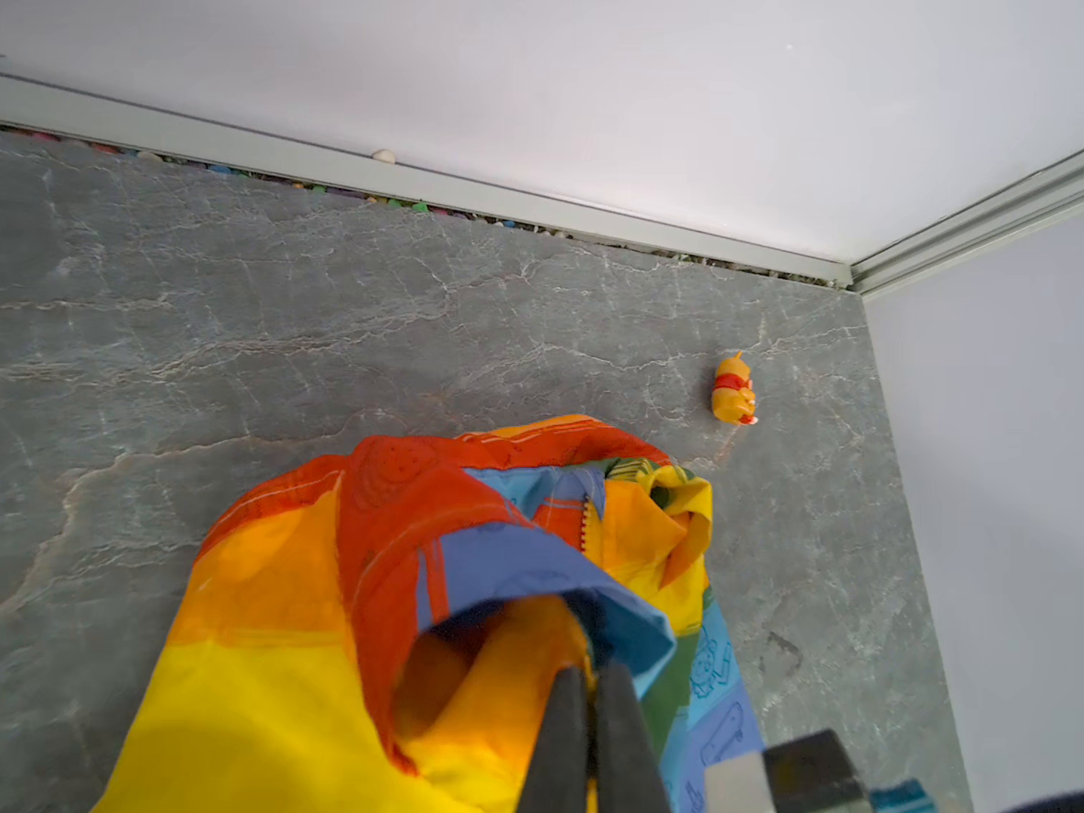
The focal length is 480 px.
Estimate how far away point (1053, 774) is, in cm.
43.6
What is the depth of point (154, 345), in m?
0.208
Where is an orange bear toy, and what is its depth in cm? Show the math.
Position in the image: (735, 390)
Opposite edges: (733, 356), (733, 424)
Apparent size = 424 - 356 = 68 px
Physical size ≈ 4.9 cm
Depth = focal length × physical size / apparent size = 480 × 4.9 / 68 = 34.6 cm
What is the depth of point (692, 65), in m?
0.265
